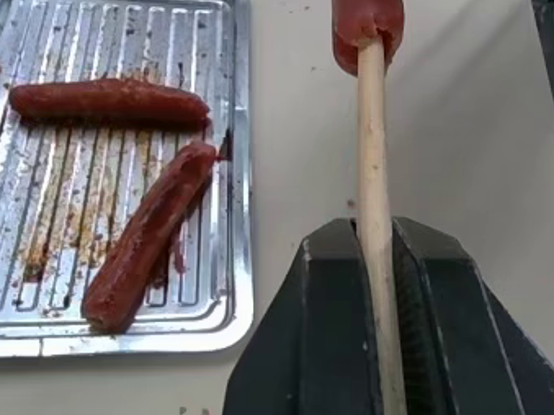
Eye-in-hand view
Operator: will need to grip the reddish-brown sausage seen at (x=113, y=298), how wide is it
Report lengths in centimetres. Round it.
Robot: Around 2 cm, I'd say.
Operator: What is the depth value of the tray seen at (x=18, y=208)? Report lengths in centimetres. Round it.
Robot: About 27 cm.
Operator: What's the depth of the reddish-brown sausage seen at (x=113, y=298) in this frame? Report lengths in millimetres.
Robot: 234 mm from the camera.
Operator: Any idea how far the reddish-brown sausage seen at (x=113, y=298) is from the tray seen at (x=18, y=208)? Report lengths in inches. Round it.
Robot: They're about 3 in apart.
